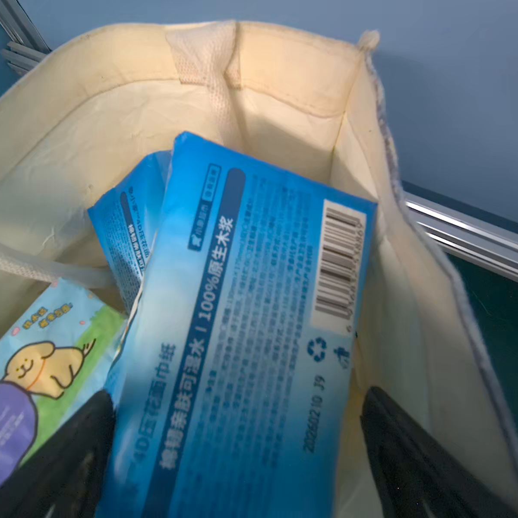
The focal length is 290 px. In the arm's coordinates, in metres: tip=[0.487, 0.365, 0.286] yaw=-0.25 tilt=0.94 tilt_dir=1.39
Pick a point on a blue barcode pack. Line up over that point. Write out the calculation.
Blue barcode pack: pixel (241, 314)
Where the gripper would land: (229, 416)
Gap right in the picture: about 0.006 m
Gap up in the picture: about 0.028 m
Picture right, in the arm's axes = (cos(yaw), sin(yaw)) = (cos(-0.25), sin(-0.25)) = (0.969, -0.247)
Picture up, in the arm's axes = (-sin(yaw), cos(yaw)) = (0.247, 0.969)
Move = gap right * picture right + gap up * picture up = 0.006 * (0.969, -0.247) + 0.028 * (0.247, 0.969) = (0.013, 0.026) m
New position = tip + move = (0.487, 0.365) + (0.013, 0.026) = (0.500, 0.391) m
Distance to move = sqrt(0.013^2 + 0.026^2) = 0.029 m
Lined up before moving (within 0.02 m)? 0.029 >= 0.02, so no
